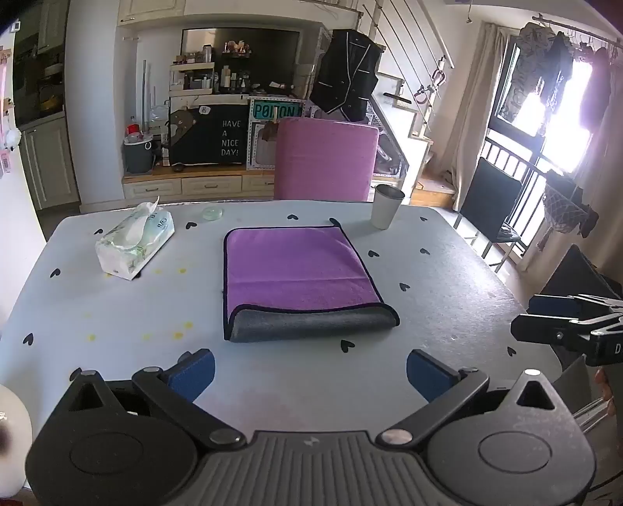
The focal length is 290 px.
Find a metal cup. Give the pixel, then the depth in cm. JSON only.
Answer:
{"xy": [386, 206], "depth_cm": 71.8}

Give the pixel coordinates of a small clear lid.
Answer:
(212, 213)

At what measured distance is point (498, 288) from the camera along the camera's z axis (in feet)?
2.19

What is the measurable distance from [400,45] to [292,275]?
7.293 ft

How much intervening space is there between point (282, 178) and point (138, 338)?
70.33 inches

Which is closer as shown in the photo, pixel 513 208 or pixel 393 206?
pixel 393 206

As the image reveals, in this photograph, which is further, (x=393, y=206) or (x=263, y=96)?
(x=263, y=96)

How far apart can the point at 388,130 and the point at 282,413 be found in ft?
7.85

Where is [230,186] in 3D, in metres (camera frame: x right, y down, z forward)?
(-0.639, -0.774, 2.177)

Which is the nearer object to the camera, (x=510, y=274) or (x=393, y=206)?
(x=393, y=206)

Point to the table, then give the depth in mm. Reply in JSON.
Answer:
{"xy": [117, 311], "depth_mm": 436}

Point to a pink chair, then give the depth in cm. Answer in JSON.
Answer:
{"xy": [325, 160], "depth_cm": 197.4}

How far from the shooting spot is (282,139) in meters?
1.82

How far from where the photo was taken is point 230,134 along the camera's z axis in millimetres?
1948

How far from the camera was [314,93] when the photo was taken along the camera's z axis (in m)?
1.78

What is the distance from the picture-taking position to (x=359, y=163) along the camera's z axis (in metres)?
2.08

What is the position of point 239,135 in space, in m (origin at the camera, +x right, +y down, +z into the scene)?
(-0.538, -1.130, 1.967)

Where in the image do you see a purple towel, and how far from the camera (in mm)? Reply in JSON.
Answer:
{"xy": [296, 269], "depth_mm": 588}

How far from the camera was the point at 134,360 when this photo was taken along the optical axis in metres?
0.38

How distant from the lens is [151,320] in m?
0.44

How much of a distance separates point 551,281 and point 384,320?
103.3 centimetres

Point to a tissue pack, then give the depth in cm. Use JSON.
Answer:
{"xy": [134, 243], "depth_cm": 48.2}

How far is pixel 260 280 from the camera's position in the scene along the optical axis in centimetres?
54.8
